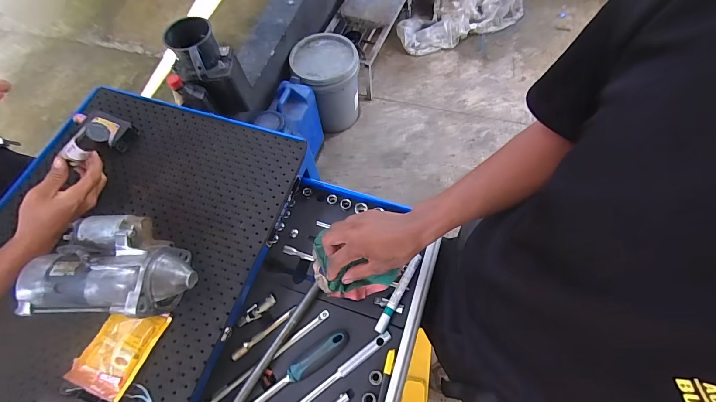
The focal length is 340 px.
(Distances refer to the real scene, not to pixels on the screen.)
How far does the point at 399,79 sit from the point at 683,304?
6.299ft

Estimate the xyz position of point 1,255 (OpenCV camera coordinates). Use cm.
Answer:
(-52.4, 7.9, 51.6)

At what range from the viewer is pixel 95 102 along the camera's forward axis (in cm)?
68.1

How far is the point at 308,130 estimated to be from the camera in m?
1.50

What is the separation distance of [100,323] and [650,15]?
0.71m

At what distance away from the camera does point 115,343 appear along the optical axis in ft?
1.62

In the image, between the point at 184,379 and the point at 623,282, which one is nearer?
the point at 623,282

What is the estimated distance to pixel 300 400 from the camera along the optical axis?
0.53 m

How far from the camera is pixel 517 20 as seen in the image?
7.225ft

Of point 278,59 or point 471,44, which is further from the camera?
point 471,44

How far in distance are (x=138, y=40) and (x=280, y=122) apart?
5.073ft

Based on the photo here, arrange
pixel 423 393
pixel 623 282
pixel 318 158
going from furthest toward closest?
pixel 318 158 > pixel 423 393 > pixel 623 282

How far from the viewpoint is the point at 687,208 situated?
0.587 ft

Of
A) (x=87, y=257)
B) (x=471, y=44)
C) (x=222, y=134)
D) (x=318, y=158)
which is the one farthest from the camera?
(x=471, y=44)

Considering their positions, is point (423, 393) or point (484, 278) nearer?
point (484, 278)

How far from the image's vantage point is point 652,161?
19.7cm

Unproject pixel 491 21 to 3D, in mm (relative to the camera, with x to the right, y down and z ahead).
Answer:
(861, -1159, 2153)

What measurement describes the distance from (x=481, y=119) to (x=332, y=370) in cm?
160.6

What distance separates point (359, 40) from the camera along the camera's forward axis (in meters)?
1.75

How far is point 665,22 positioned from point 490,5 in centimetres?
247.0

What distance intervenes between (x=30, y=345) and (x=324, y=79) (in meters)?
1.21

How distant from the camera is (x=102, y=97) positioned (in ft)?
2.25

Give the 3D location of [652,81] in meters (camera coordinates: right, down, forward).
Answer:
(0.179, -0.073, 0.203)
